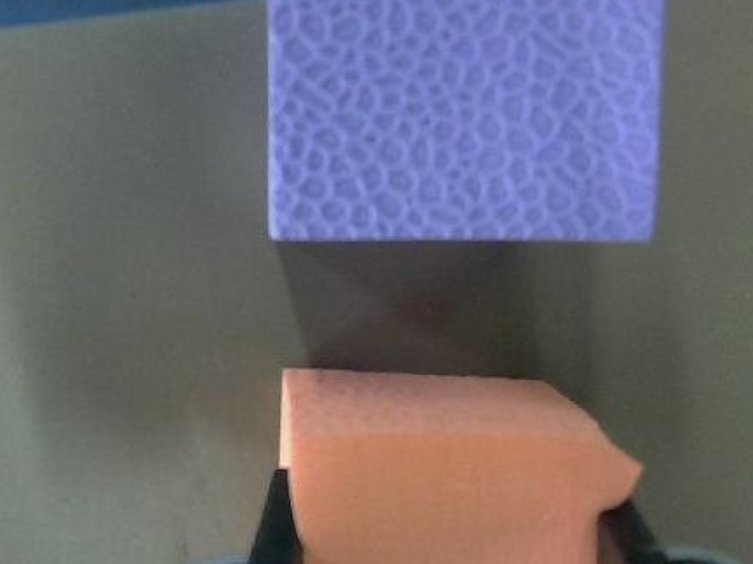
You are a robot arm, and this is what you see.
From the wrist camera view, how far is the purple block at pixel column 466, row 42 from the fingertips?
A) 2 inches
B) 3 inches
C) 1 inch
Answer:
B
